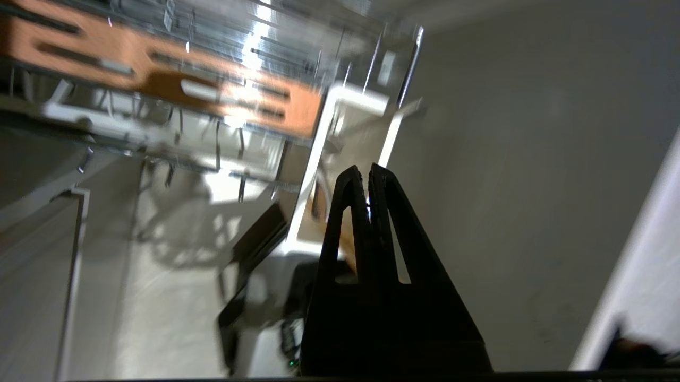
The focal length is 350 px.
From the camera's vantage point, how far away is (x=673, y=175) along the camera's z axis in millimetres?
181

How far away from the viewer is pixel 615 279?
0.19m

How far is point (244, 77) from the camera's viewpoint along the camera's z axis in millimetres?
308

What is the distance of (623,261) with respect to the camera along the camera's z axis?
0.19 metres

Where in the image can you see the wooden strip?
(160, 69)

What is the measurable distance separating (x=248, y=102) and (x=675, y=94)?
294 millimetres

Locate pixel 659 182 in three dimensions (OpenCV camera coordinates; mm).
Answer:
(173, -8, 183)

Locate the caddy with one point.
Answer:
(340, 153)

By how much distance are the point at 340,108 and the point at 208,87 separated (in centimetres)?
12.1

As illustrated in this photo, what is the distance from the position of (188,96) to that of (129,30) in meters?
0.07

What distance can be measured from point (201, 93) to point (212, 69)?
0.076 ft

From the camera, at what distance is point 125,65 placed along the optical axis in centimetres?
28.6

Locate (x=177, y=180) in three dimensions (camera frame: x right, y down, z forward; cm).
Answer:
(-43.1, -4.5, 93.3)

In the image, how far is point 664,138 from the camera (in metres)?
0.18

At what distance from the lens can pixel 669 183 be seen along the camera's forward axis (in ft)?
0.59

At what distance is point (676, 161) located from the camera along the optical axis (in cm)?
17.9
